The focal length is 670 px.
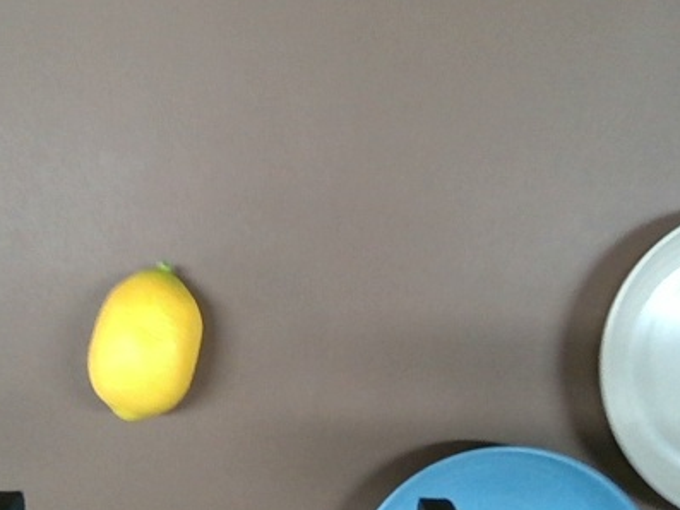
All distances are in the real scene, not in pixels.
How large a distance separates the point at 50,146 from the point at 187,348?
16.6cm

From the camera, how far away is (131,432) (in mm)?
407

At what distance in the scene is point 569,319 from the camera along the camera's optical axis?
1.440 ft

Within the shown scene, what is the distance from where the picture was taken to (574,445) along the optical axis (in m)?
0.438

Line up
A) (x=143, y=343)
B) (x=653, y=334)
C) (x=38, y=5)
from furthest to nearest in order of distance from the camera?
(x=653, y=334) → (x=38, y=5) → (x=143, y=343)

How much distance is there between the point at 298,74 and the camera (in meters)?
0.423

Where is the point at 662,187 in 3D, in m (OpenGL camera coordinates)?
(0.203, 0.042, -0.447)

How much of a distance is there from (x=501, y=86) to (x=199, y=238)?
21.4cm

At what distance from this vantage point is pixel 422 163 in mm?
431

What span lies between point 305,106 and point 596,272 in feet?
0.698

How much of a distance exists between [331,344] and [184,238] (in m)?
0.115

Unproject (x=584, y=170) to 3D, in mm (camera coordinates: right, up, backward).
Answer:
(154, 53, -442)

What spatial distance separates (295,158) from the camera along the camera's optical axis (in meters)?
0.422

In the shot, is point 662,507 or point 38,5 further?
point 662,507

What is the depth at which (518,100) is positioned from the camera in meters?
0.438

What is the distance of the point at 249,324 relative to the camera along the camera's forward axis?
417mm

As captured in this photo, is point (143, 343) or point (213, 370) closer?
point (143, 343)

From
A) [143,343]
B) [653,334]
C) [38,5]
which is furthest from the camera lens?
[653,334]

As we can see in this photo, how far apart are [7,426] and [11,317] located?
0.231ft

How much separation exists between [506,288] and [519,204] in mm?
54

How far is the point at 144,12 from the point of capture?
16.25 inches

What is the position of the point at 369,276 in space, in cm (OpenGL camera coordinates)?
(1.7, -1.4, -42.6)
